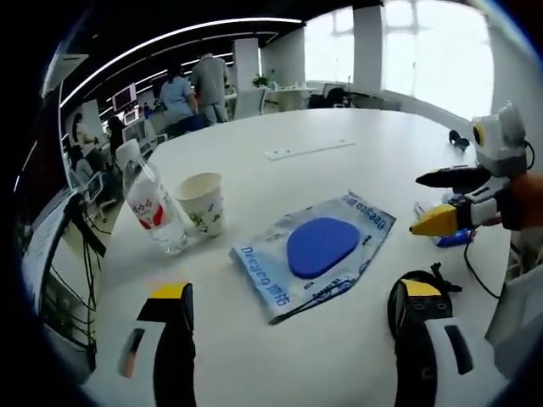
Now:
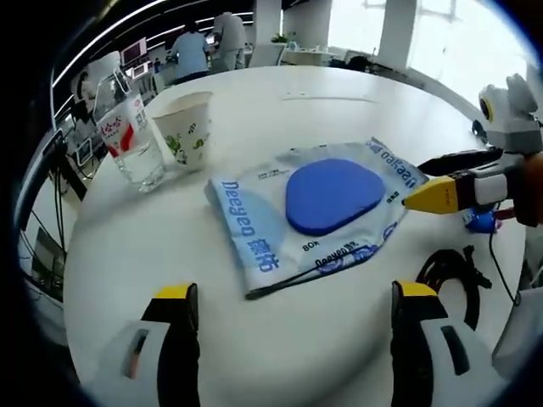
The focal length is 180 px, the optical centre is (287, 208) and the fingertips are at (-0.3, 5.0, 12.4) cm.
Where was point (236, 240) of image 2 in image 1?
[259, 287]
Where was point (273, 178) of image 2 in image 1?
[277, 240]
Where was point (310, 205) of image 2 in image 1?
[305, 257]
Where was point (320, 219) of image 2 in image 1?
[313, 266]
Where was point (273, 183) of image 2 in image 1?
[277, 244]
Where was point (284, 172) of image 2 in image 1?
[284, 235]
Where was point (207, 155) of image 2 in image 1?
[222, 224]
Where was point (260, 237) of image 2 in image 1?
[274, 284]
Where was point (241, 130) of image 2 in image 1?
[243, 196]
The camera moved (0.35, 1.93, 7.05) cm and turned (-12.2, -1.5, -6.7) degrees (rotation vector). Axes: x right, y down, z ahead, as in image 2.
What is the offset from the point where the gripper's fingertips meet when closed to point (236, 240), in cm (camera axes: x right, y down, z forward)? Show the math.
Match in image 1: (259, 287)
Lens distortion: too large to triangulate
Depth by eye ≈ 12.5 cm
Right of the camera ≈ -3.7 cm
Down from the camera ≈ 2.3 cm
From the fingertips = (right, down, depth) - fingertips = (-3.7, 2.3, 12.5) - (-0.3, 5.0, 12.4) = (-3.4, -2.7, 0.1) cm
Between the fingers? no
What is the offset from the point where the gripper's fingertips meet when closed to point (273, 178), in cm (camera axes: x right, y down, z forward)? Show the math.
Match in image 1: (277, 240)
Lens distortion: small
With the camera's turn undone = (277, 240) rotated by (12.2, 1.5, 6.7) degrees = (280, 200)
Parallax in y = 200 - 178 = 22 px
Pixels from centre = 200 - 208 = -8 px
Depth = (focal length * move down - pixels from centre * move ahead) / parallax = (180 * 1.93 - (-8) * 7.05) / 22 = (347.4 - (-56.4)) / 22 = 403.8 / 22 = 18.4 cm
Right of the camera = (x - centre x) * depth / focal length = (273 - 287) * 18.4 / 180 = -1.4 cm
Down from the camera = (y - centre y) * depth / focal length = (178 - 208) * 18.4 / 180 = -3.1 cm
From the fingertips = (right, down, depth) - fingertips = (-1.4, -3.1, 18.4) - (-0.3, 5.0, 12.4) = (-1.1, -8.1, 6.0) cm
Between the fingers? no
